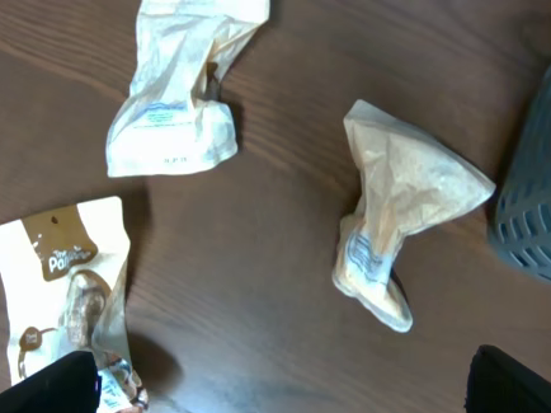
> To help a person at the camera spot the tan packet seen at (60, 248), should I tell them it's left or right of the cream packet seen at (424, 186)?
Left
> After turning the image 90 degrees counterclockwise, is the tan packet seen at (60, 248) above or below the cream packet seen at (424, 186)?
Below
